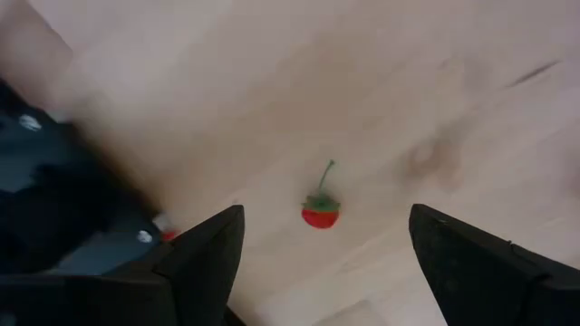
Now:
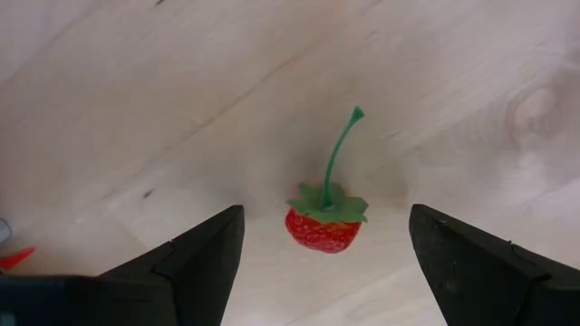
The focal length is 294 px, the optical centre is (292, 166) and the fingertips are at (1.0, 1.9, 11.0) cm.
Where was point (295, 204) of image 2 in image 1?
[305, 205]
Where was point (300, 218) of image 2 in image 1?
[307, 211]
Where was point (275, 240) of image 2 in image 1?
[295, 224]
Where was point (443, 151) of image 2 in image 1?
[379, 178]
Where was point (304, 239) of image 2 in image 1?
[311, 223]
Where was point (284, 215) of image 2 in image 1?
[300, 211]
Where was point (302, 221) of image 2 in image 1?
[308, 213]
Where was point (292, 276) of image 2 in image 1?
[306, 244]
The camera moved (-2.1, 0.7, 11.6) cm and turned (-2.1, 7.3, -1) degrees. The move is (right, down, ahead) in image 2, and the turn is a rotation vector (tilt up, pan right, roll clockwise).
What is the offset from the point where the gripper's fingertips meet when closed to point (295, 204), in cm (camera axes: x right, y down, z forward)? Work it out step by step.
In image 1: (305, 205)
Lens distortion: small
With the camera's turn undone = (305, 205) rotated by (2.1, -7.3, 1) degrees = (267, 194)
Parallax in x = 267 − 295 = -28 px
Pixels from centre = 267 − 292 = -25 px
Depth = (focal length × move right − pixels from centre × move ahead) ÷ parallax = (294 × (-2.1) − (-25) × 11.6) ÷ (-28) = (-617.4 − (-290)) ÷ (-28) = -327.4 ÷ (-28) = 11.7 cm
Right of the camera = (x − centre x) × depth ÷ focal length = (295 − 292) × 11.7 ÷ 294 = 0.1 cm
Down from the camera = (y − centre y) × depth ÷ focal length = (204 − 166) × 11.7 ÷ 294 = 1.5 cm
Offset = (right, down, depth) − fingertips = (0.1, 1.5, 11.7) − (1.0, 1.9, 11.0) = (-0.9, -0.4, 0.7) cm
Would closing now pinch that exact spot? maybe
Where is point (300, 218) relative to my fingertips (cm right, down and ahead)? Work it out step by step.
In image 1: (307, 211)
Lens distortion: small
With the camera's turn undone = (307, 211) rotated by (2.1, -7.3, 1) degrees = (269, 200)
Parallax in x = 269 − 300 = -31 px
Pixels from centre = 269 − 292 = -23 px
Depth = (focal length × move right − pixels from centre × move ahead) ÷ parallax = (294 × (-2.1) − (-23) × 11.6) ÷ (-31) = (-617.4 − (-266.8)) ÷ (-31) = -350.6 ÷ (-31) = 11.3 cm
Right of the camera = (x − centre x) × depth ÷ focal length = (300 − 292) × 11.3 ÷ 294 = 0.3 cm
Down from the camera = (y − centre y) × depth ÷ focal length = (218 − 166) × 11.3 ÷ 294 = 2.0 cm
Offset = (right, down, depth) − fingertips = (0.3, 2.0, 11.3) − (1.0, 1.9, 11.0) = (-0.7, 0.1, 0.3) cm
Would closing now pinch that exact spot? yes
